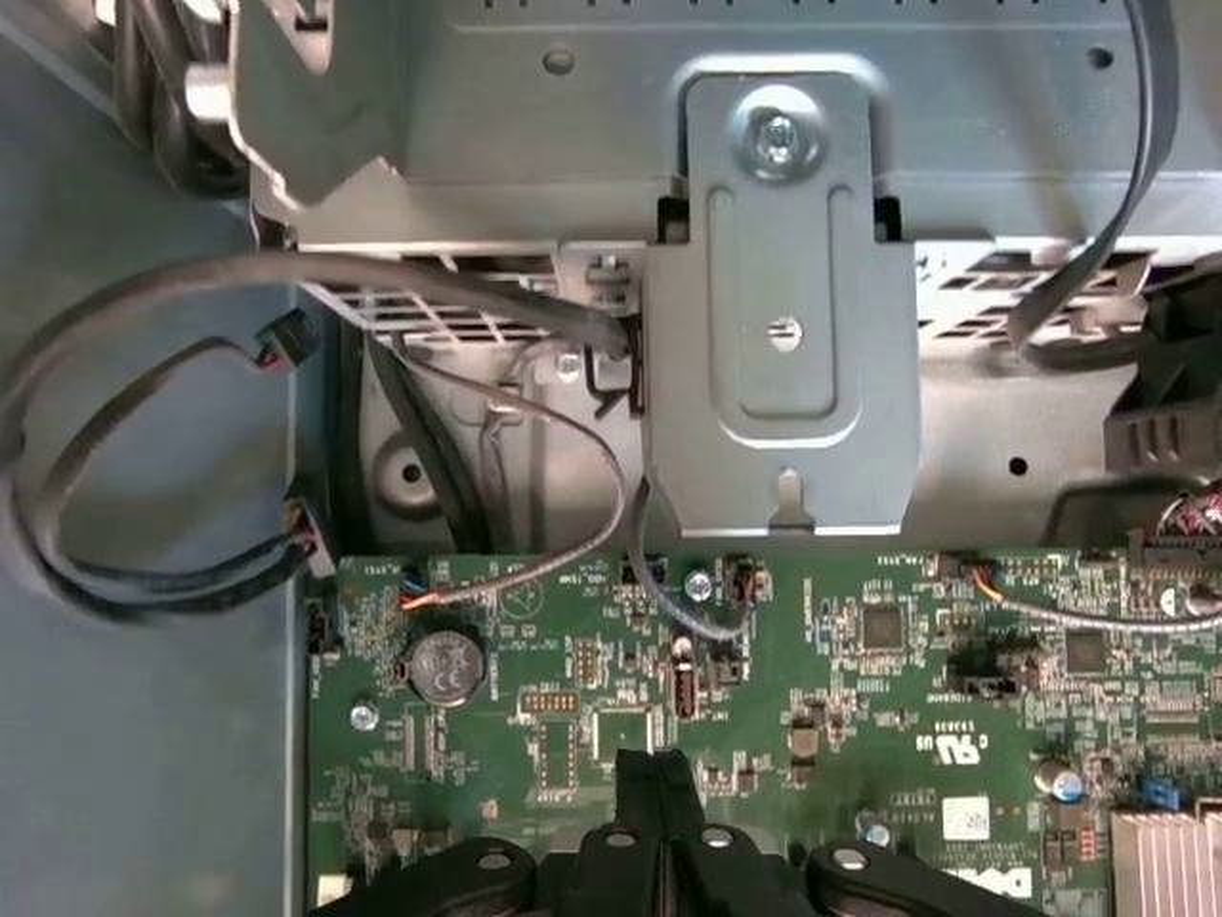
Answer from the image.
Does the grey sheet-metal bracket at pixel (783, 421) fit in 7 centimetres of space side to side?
Yes.
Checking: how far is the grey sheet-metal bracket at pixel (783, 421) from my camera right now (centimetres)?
Roughly 13.3 centimetres from the viewpoint.
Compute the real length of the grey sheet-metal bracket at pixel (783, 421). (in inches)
Probably 3.2 inches.
